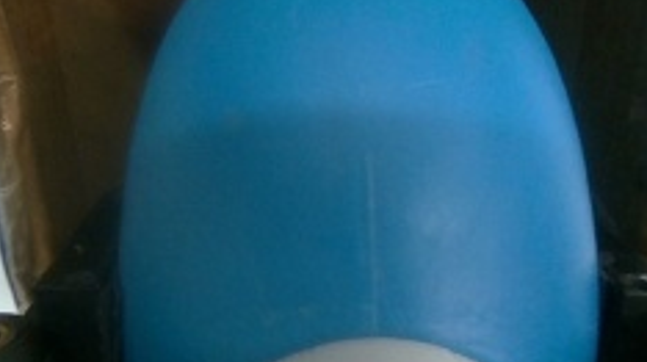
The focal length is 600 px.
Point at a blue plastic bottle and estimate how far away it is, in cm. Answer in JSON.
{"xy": [358, 203], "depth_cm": 6.7}
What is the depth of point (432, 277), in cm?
6.6
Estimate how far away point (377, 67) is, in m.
0.070
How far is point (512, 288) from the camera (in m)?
0.068
